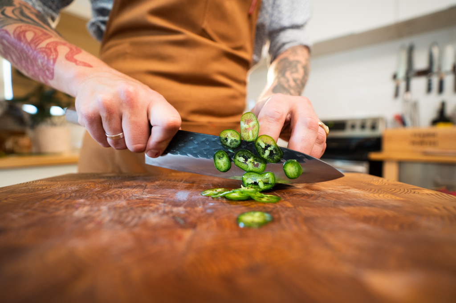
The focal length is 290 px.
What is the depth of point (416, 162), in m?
0.767
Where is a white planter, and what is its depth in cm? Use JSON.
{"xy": [53, 139], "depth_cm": 95.0}
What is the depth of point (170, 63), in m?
0.499
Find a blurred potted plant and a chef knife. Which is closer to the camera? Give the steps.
Blurred potted plant: at (49, 119), depth ≈ 95.7 cm
Chef knife: at (206, 147), depth ≈ 39.4 cm
Comparison: 39.4 < 95.7
Answer: chef knife
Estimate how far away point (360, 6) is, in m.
0.950
